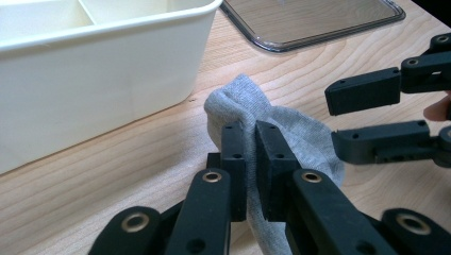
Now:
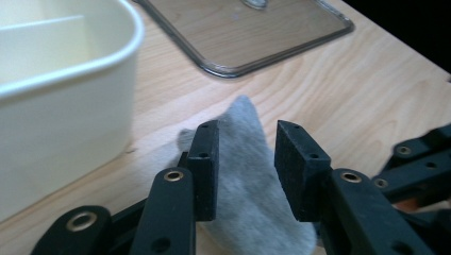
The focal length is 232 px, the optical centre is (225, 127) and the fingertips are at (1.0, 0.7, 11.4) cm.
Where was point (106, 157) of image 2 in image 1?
[175, 100]
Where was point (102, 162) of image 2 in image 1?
[171, 103]
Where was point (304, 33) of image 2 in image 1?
[350, 18]
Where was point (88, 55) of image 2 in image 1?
[167, 9]
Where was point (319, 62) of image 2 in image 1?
[363, 46]
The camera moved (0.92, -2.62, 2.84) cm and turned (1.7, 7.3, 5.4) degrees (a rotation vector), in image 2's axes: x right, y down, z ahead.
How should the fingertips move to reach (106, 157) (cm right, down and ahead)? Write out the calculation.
In image 1: (175, 100)
Lens distortion: small
With the camera's turn undone = (175, 100) rotated by (-1.7, -7.3, -5.4) degrees = (141, 112)
Disparity in y = 112 - 157 = -45 px
Pixels from centre = 112 - 127 = -15 px
Depth = (focal length * move down - pixels from centre * move ahead) / disparity = (232 * (-2.62) - (-15) * 2.84) / (-45) = (-607.84 - (-42.6)) / (-45) = -565.24 / (-45) = 12.6 cm
Right of the camera = (x - centre x) * depth / focal length = (106 - 225) * 12.6 / 232 = -6.5 cm
Down from the camera = (y - centre y) * depth / focal length = (157 - 127) * 12.6 / 232 = 1.6 cm
From the fingertips = (right, down, depth) - fingertips = (-6.5, 1.6, 12.6) - (1.0, 0.7, 11.4) = (-7.5, 0.9, 1.2) cm
If I closed now, would that point be between the fingertips? no
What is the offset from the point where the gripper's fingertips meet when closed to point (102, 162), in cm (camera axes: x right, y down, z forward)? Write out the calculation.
In image 1: (171, 103)
Lens distortion: small
With the camera's turn undone = (171, 103) rotated by (-1.7, -7.3, -5.4) degrees = (137, 116)
Disparity in y = 116 - 162 = -46 px
Pixels from centre = 116 - 127 = -11 px
Depth = (focal length * move down - pixels from centre * move ahead) / disparity = (232 * (-2.62) - (-11) * 2.84) / (-46) = (-607.84 - (-31.24)) / (-46) = -576.6 / (-46) = 12.5 cm
Right of the camera = (x - centre x) * depth / focal length = (102 - 225) * 12.5 / 232 = -6.6 cm
Down from the camera = (y - centre y) * depth / focal length = (162 - 127) * 12.5 / 232 = 1.9 cm
From the fingertips = (right, down, depth) - fingertips = (-6.6, 1.9, 12.5) - (1.0, 0.7, 11.4) = (-7.6, 1.2, 1.1) cm
If I closed now, would that point be between the fingertips? no
